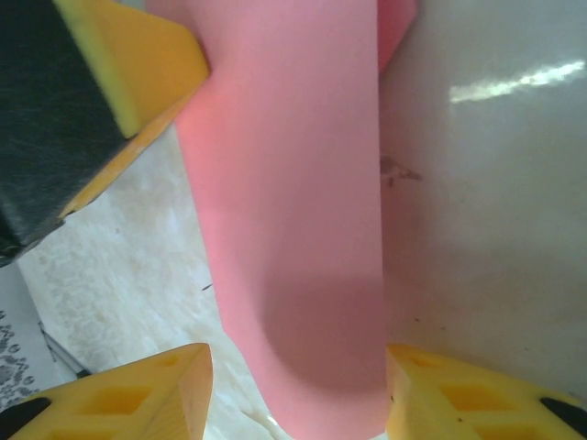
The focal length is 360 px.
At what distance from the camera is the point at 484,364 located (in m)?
0.08

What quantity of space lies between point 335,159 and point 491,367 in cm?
5.9

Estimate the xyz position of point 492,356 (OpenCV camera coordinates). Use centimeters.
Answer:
(4.4, 2.9, 7.9)

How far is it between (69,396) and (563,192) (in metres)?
0.10

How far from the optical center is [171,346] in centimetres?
20.7

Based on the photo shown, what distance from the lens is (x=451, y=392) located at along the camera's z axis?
0.231 ft

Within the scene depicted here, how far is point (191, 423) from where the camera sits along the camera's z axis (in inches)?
3.07

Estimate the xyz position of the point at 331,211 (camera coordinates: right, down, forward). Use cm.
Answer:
(1.0, -0.3, 9.4)

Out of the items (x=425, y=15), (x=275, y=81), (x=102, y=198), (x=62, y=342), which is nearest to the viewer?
(x=425, y=15)

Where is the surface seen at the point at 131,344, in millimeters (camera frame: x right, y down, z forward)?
(-117, 87, 259)

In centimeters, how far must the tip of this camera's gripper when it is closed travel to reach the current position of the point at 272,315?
3.1

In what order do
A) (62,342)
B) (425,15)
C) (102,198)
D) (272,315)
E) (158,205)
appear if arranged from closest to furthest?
(425,15), (272,315), (158,205), (102,198), (62,342)

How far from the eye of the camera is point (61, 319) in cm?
41.0

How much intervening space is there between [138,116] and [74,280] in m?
0.29

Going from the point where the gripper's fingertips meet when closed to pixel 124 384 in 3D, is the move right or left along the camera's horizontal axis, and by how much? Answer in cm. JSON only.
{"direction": "left", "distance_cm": 3.4}

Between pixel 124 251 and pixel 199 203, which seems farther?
pixel 124 251

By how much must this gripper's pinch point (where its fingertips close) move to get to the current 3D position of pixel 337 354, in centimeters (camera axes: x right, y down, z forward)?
(1.2, 0.4, 1.4)

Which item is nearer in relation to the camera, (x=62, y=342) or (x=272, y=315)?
(x=272, y=315)

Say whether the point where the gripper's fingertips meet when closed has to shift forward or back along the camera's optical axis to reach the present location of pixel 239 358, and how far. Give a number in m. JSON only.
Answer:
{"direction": "forward", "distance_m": 0.065}

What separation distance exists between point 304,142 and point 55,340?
55.1 cm

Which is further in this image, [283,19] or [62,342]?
[62,342]

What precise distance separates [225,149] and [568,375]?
10.2cm

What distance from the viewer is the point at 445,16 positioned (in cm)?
6.5

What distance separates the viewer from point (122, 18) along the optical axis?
0.259ft

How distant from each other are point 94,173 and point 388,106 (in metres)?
0.07

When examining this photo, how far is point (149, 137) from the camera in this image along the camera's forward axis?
0.311 feet

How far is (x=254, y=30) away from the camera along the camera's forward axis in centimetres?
9.2
